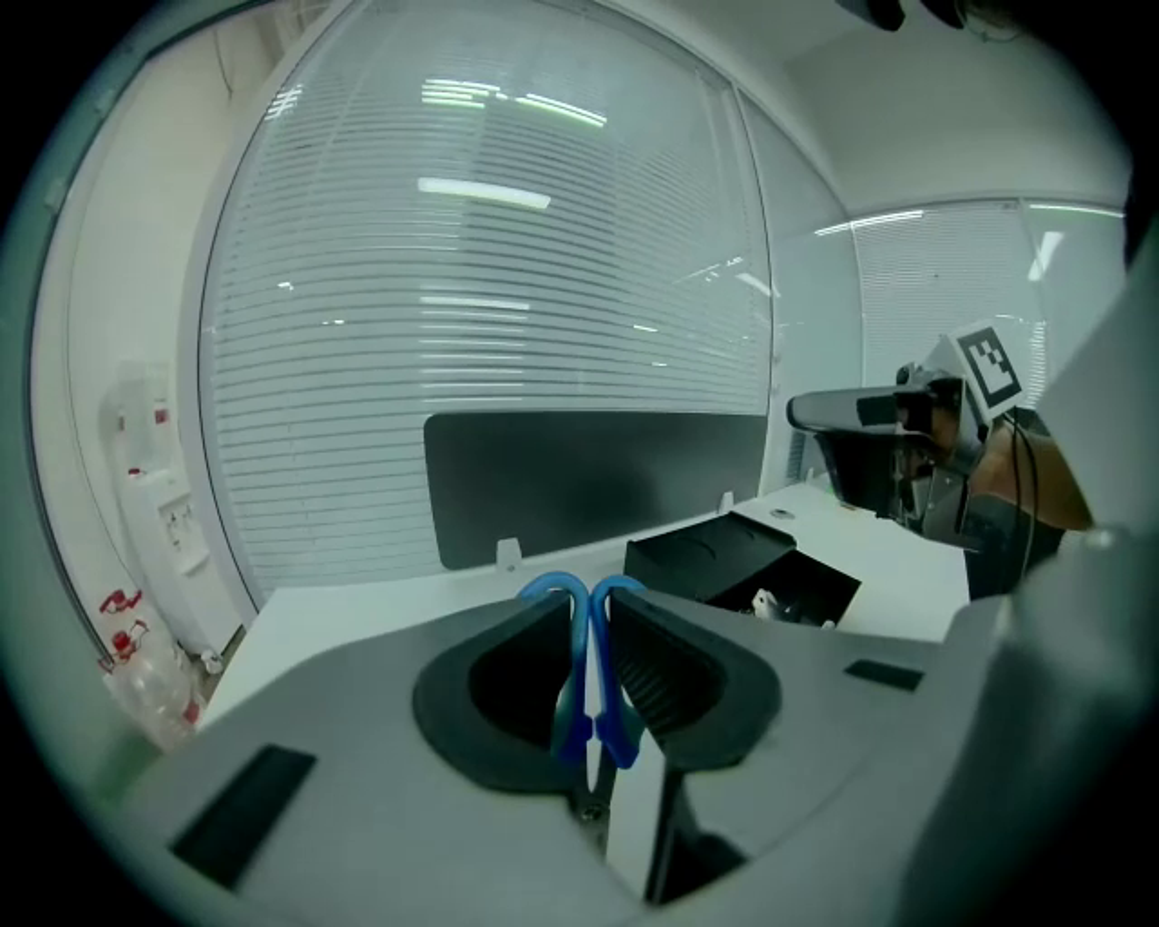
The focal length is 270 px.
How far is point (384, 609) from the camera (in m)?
0.30
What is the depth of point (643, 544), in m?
0.38
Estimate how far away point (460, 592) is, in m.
0.36
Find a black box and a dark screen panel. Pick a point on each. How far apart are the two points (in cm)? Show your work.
Black box: at (725, 558), depth ≈ 34.4 cm
Dark screen panel: at (582, 473), depth ≈ 44.7 cm
Offset in the image plane ≈ 23.2 cm
Depth offset = 44.7 − 34.4 = 10.3 cm
Distance = √(offset in the image plane² + depth offset²) = √(23.2² + 10.3²) = 25.4 cm
